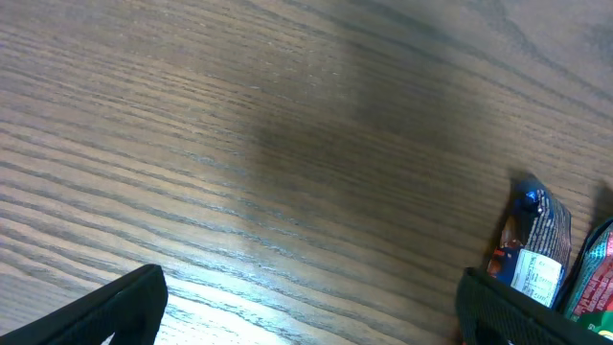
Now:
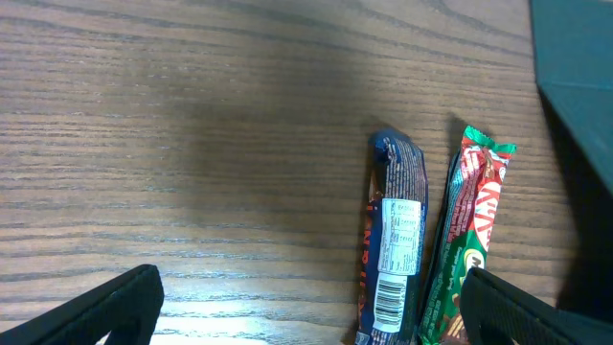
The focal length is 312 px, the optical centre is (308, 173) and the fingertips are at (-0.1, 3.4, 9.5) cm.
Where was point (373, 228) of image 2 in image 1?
[500, 274]
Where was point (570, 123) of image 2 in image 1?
out of view
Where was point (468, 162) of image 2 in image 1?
out of view
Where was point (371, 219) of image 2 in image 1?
[499, 265]
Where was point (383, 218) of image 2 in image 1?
[517, 269]
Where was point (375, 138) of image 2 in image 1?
[527, 187]
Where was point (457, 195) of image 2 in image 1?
[595, 269]
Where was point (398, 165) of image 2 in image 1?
[549, 221]
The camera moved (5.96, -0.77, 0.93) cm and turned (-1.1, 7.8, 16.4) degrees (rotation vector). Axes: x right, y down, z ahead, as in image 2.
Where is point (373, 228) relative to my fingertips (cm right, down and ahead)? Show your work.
In image 1: (500, 274)
Lens distortion: small
Without the rotation = (500, 274) rotated by (1.1, -7.8, -16.4) degrees = (463, 212)
Disparity in x = 463 - 373 = 90 px
Pixels from centre = 463 - 308 = 155 px
Depth = (focal length * move right - pixels from centre * move ahead) / disparity = (312 * 5.96 - 155 * 0.93) / 90 = (1859.52 - 144.15) / 90 = 1715.37 / 90 = 19.1 cm
Right of the camera = (x - centre x) * depth / focal length = (373 - 308) * 19.1 / 312 = 4.0 cm
Down from the camera = (y - centre y) * depth / focal length = (228 - 173) * 19.1 / 312 = 3.4 cm
Offset = (right, down, depth) - fingertips = (4.0, 3.4, 19.1) - (-0.1, 3.4, 9.5) = (4.1, 0.0, 9.6) cm
If I closed now, would that point be between the fingertips? no
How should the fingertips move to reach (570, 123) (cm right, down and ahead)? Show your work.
In image 1: out of view, so can't triangulate
Depth ~ 21.5 cm
Right of the camera ~ 18.3 cm
Down from the camera ~ -3.5 cm
Offset = (right, down, depth) - fingertips = (18.3, -3.5, 21.5) - (-0.1, 3.4, 9.5) = (18.4, -6.9, 12.0) cm
If I closed now, would that point be between the fingertips? no
